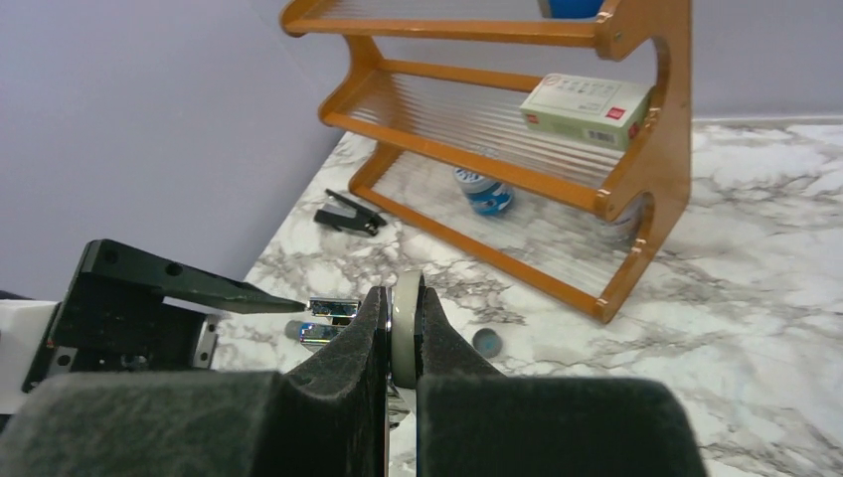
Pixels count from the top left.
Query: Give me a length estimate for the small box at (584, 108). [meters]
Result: 0.113 meters.
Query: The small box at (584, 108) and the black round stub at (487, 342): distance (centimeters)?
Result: 27.6 centimeters.
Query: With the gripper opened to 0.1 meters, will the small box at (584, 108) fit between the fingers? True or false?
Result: True.
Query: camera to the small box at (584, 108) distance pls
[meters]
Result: 0.394 meters.
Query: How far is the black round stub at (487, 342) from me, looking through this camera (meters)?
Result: 0.509 meters.
